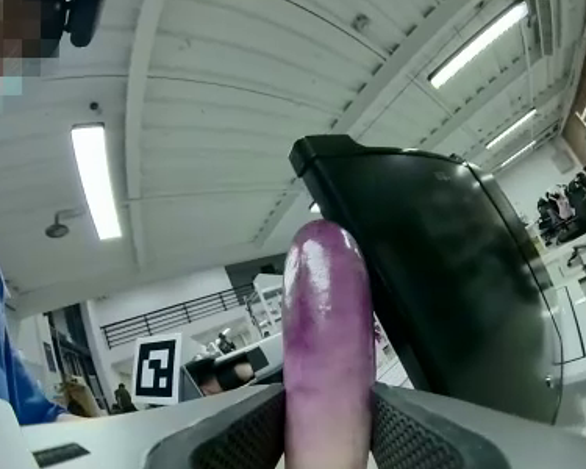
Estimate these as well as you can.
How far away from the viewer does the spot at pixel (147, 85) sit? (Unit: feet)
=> 4.7 ft
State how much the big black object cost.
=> Can't tell from the photo.
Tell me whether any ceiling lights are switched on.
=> Yes, they are lit.
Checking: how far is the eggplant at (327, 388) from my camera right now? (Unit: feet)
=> 0.3 ft
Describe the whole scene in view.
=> A gripper with dark textured pads holds a shiny purple, elongated object upright in a large indoor space. A big black panel-like object tilts behind it, and a square black-and-white marker stands to the left. Overhead is a white ceiling with beams and bright strip lights.
